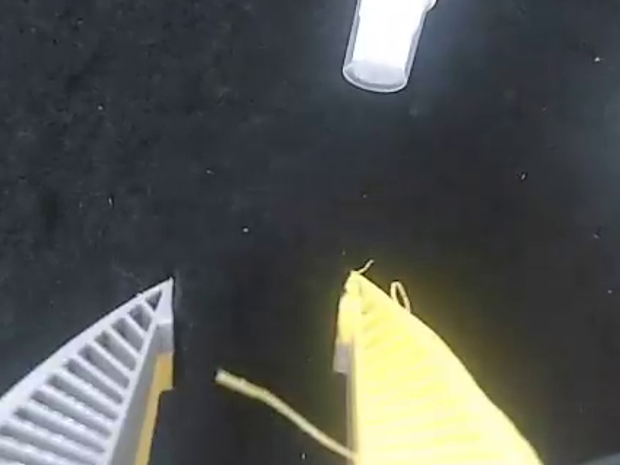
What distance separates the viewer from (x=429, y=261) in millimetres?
180

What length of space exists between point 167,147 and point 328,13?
6.1cm

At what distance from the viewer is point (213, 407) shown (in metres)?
0.161

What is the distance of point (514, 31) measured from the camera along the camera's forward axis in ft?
0.658

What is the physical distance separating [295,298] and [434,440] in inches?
3.15

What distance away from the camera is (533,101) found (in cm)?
19.7

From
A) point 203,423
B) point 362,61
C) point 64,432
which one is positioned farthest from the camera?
point 362,61

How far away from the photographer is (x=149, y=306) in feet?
0.415

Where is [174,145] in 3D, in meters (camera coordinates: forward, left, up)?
(0.170, 0.035, 0.023)

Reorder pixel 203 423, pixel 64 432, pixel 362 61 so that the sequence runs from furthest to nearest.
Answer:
pixel 362 61
pixel 203 423
pixel 64 432

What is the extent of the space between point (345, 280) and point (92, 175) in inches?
2.76

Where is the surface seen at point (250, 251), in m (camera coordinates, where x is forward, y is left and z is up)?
(0.170, 0.015, -0.005)

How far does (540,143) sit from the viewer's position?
7.68 inches

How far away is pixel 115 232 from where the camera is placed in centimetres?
16.3

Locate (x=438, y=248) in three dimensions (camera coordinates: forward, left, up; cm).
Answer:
(18.2, -3.4, -0.4)

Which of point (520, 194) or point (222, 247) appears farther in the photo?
point (520, 194)

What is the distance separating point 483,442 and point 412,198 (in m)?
0.098

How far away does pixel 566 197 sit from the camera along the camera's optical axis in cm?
19.3

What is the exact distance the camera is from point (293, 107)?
180 millimetres

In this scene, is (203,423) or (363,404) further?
(203,423)

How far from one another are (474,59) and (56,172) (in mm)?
122

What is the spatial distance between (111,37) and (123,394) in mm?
105
